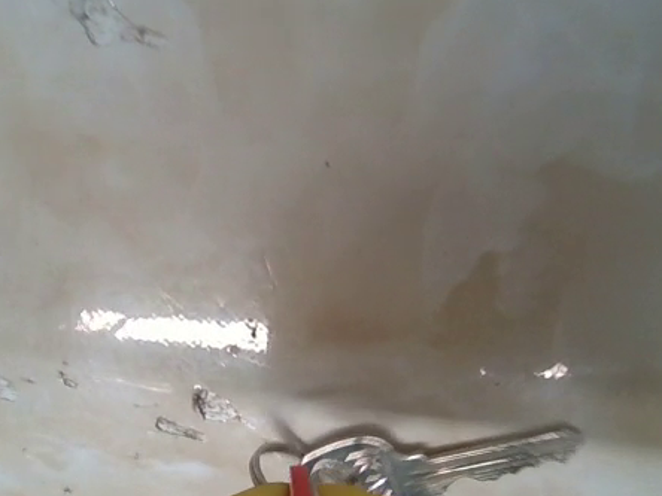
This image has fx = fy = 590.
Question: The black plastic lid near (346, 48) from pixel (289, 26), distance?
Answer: I'd need a view that shows the black plastic lid, and this one doesn't.

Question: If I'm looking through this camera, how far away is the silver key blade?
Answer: Approximately 0.110 m.

